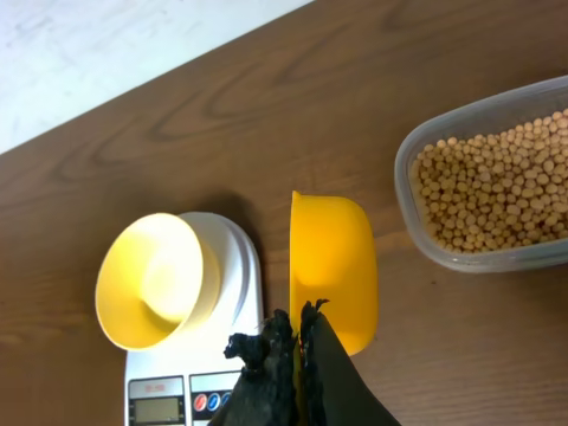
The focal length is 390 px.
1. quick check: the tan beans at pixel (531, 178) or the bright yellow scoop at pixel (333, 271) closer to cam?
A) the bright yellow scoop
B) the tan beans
A)
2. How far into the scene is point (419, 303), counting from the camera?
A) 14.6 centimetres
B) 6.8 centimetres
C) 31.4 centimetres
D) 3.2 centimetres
C)
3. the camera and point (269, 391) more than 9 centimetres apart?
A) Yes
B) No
B)
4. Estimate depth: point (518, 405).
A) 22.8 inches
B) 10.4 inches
B)
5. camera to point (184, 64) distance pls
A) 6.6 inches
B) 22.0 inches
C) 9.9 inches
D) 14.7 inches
B)
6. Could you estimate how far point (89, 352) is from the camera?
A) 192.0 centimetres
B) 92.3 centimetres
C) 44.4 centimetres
C)
